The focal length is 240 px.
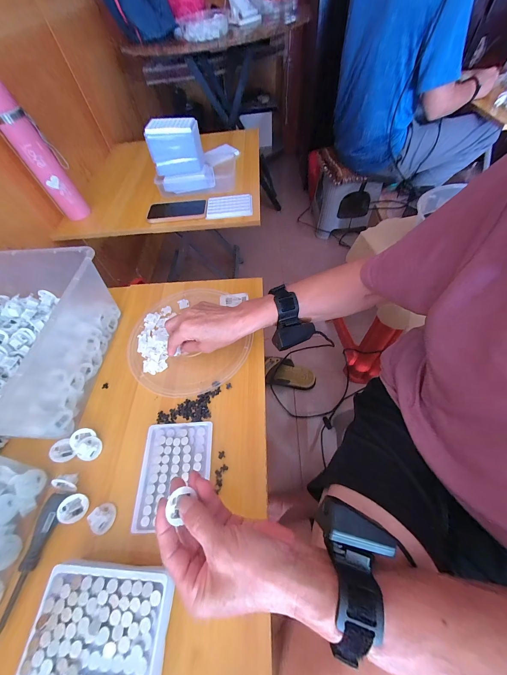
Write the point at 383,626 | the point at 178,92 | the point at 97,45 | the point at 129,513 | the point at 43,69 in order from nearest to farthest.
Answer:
the point at 383,626 → the point at 129,513 → the point at 43,69 → the point at 97,45 → the point at 178,92

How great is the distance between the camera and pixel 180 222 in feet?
2.065

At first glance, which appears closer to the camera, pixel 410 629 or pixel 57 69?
pixel 410 629

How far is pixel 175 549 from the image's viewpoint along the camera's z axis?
0.221m

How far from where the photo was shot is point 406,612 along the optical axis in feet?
0.626

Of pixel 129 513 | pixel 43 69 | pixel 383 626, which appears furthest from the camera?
pixel 43 69

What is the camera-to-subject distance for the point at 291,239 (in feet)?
3.948

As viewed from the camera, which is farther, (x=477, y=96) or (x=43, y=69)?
(x=477, y=96)

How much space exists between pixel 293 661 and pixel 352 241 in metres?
1.313

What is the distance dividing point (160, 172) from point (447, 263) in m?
0.713

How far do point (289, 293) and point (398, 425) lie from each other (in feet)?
0.824

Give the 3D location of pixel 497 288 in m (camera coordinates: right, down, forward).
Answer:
(0.194, -0.039, 0.192)

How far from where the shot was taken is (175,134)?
0.574 m

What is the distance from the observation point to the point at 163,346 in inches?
17.09

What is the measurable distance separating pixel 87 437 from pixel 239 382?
23.4 centimetres

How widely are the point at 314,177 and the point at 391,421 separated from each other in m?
1.345

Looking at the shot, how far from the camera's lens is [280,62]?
3.131 feet

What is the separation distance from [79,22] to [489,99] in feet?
3.933

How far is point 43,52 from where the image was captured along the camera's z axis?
55.4 centimetres

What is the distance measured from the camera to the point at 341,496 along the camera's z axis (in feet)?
0.977

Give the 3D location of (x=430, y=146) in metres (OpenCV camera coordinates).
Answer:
(0.603, -0.653, 0.827)

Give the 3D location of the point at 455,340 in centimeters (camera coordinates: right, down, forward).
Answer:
(20.3, 0.3, 24.4)

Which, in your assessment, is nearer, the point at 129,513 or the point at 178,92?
the point at 129,513
